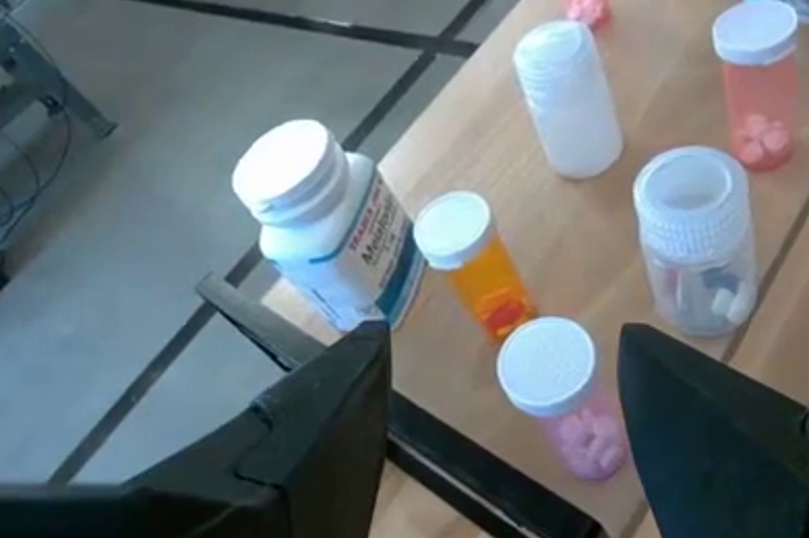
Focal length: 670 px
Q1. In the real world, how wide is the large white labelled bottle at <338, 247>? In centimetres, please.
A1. Maybe 5 centimetres.

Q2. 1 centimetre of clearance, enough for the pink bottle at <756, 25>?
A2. No.

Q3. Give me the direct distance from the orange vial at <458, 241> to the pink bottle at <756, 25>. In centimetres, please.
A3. Roughly 13 centimetres in a straight line.

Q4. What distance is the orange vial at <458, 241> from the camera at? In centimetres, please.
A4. 21 centimetres or so.

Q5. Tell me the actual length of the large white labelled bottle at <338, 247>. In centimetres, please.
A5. It's about 9 centimetres long.

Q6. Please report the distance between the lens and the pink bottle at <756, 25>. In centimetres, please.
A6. Depth: 23 centimetres.

